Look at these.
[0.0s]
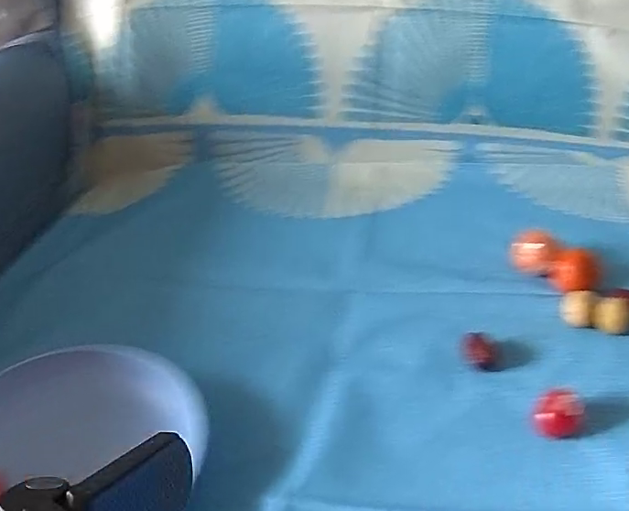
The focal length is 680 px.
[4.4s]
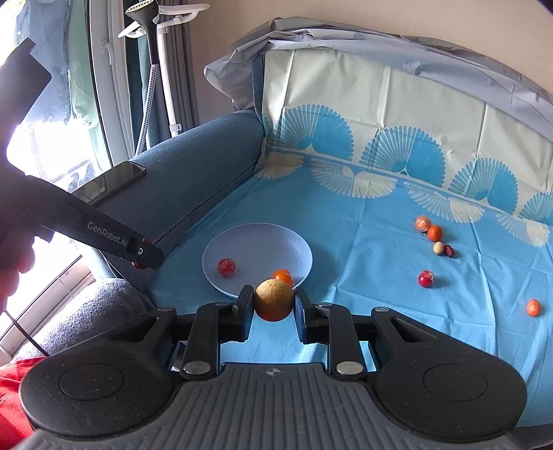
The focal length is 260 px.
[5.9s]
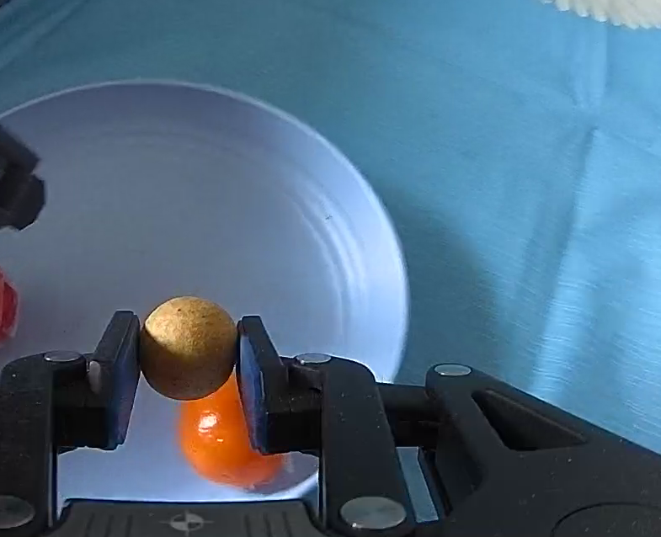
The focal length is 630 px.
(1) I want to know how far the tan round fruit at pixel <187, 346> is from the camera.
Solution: 5 in.
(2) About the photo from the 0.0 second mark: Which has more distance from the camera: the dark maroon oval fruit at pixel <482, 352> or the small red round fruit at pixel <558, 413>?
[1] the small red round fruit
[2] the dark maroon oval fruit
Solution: [2]
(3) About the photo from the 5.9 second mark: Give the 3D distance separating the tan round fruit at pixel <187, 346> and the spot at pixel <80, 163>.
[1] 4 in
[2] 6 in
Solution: [2]
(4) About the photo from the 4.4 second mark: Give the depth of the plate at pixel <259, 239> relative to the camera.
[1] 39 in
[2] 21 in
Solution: [2]
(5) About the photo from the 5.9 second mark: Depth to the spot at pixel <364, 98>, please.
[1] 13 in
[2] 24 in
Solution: [1]
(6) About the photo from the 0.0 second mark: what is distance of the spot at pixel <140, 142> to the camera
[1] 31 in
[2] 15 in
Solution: [1]
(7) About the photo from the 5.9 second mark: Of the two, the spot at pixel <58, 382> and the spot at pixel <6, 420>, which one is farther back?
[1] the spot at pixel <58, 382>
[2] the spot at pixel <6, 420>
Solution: [1]
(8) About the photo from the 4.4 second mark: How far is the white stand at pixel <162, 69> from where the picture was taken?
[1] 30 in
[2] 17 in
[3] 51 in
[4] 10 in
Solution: [1]
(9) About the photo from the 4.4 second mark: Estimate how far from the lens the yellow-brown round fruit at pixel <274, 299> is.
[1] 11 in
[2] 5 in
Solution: [2]
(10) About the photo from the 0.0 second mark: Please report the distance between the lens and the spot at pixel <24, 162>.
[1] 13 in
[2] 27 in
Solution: [2]
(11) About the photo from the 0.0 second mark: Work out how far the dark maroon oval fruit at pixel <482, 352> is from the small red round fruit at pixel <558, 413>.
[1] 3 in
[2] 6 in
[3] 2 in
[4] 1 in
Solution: [1]
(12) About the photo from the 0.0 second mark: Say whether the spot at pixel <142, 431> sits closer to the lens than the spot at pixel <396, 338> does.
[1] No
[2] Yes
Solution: [2]
